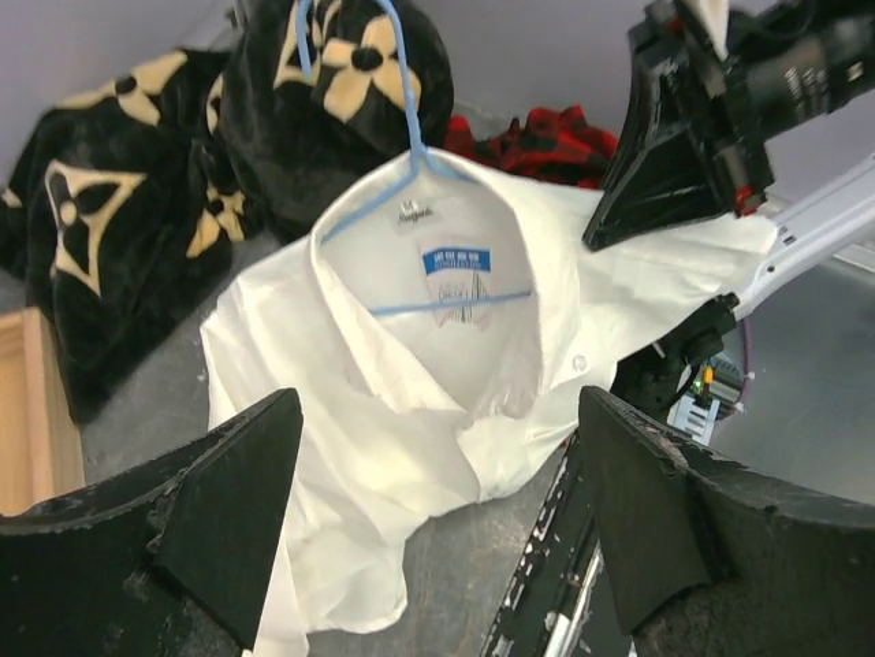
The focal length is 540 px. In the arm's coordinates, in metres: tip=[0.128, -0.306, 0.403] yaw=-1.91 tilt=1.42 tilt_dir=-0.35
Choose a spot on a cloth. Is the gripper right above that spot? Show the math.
Cloth: pixel (435, 407)
Where the gripper would land: (424, 569)
Offset right in the picture: about 0.005 m
Offset up in the picture: about 0.090 m
Picture right, in the arm's axes = (cos(yaw), sin(yaw)) = (cos(-1.91), sin(-1.91)) = (-0.333, -0.943)
Picture up, in the arm's axes = (-sin(yaw), cos(yaw)) = (0.943, -0.333)
Move = offset right * picture right + offset up * picture up = 0.005 * (-0.333, -0.943) + 0.090 * (0.943, -0.333) = (0.083, -0.035) m
Goal = tip + move = (0.128, -0.306) + (0.083, -0.035) = (0.211, -0.341) m
Distance to move = sqrt(0.083^2 + (-0.035)^2) = 0.090 m
Lined up (within 0.02 m)? 0.090 >= 0.02, so no
